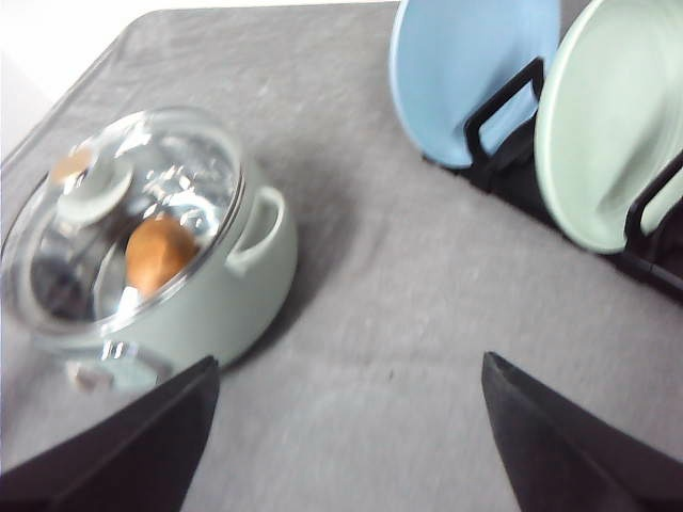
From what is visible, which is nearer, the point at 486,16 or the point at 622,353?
the point at 622,353

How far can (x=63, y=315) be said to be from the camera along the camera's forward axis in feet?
1.441

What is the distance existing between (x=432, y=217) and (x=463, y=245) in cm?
4.9

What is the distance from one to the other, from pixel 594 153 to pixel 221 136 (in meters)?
0.324

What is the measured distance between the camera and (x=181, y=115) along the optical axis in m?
0.470

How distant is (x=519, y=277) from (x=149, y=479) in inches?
15.43

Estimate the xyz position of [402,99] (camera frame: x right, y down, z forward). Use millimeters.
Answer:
(45, -136, 422)

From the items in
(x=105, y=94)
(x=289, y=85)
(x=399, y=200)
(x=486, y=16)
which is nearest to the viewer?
(x=486, y=16)

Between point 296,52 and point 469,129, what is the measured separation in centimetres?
39.4

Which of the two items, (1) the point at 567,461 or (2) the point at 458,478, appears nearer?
(1) the point at 567,461

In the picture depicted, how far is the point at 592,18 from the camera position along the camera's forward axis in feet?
1.055

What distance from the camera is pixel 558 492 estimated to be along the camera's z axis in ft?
0.293

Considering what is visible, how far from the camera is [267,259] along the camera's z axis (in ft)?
1.361

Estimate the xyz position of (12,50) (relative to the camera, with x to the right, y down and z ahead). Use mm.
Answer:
(-836, -505, 1187)

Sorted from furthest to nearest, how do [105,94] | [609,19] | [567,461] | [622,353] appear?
1. [105,94]
2. [622,353]
3. [609,19]
4. [567,461]

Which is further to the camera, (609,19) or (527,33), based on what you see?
(527,33)

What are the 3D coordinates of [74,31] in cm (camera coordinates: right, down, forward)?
(-62.9, -50.9, 110.0)

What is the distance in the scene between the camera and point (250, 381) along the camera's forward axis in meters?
0.453

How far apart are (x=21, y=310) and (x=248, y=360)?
19.5 centimetres

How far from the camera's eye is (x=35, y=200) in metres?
0.475

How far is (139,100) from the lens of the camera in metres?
0.792

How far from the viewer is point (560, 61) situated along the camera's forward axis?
1.036 feet
